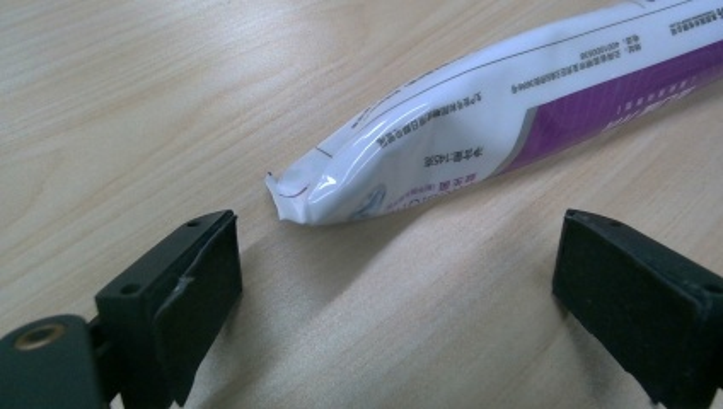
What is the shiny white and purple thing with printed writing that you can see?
It is a long, sealed plastic package with Chinese text printed on it.
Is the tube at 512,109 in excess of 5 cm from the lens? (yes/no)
Yes.
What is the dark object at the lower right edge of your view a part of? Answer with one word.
Gripper
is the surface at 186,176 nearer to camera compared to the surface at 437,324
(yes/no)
No.
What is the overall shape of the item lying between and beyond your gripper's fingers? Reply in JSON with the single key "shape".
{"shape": "long and tubular"}
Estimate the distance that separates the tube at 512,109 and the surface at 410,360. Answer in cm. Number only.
7.2
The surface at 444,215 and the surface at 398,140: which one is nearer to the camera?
surface at 398,140
